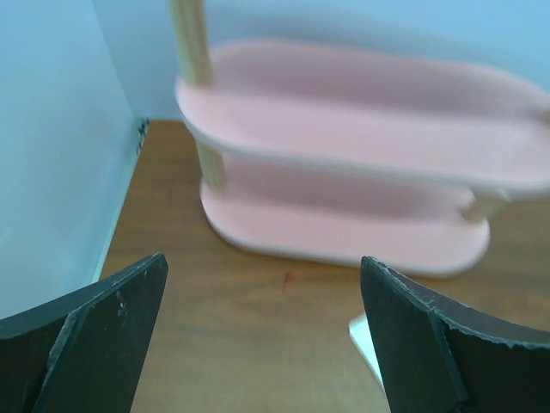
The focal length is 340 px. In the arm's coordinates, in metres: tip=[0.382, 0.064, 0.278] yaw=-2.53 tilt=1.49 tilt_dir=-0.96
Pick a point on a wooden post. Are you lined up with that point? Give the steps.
Wooden post: at (193, 72)
Spot straight below the gripper: (262, 381)
Gap right in the image: about -0.072 m
Gap up in the image: about 0.230 m
Image right, in the arm's axes = (cos(yaw), sin(yaw)) = (cos(-2.53), sin(-2.53)) = (-0.819, -0.574)
Image up, in the arm's axes = (-sin(yaw), cos(yaw)) = (0.574, -0.819)
Move = gap right * image right + gap up * image up = -0.072 * (-0.819, -0.574) + 0.230 * (0.574, -0.819) = (0.191, -0.147) m
Goal = tip + move = (0.382, 0.064) + (0.191, -0.147) = (0.573, -0.083) m
Length of the move = sqrt(0.191^2 + (-0.147)^2) = 0.241 m
Lined up (within 0.02 m)? 0.241 >= 0.02, so no
